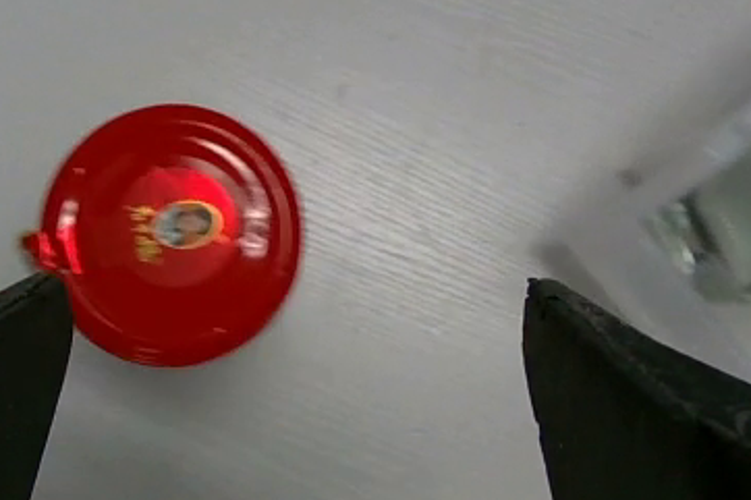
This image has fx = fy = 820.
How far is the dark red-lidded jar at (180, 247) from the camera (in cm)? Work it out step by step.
Real span ≈ 6.3 cm
Edge pixels: (101, 126), (244, 343)
Apparent span = √((244 - 101)² + (343 - 126)²) = 260 px
Depth = focal length × real span / apparent span = 820 × 6.3 / 260 = 19.9 cm
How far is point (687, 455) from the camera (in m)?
0.08
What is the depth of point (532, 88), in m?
0.35
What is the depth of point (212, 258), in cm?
19.8
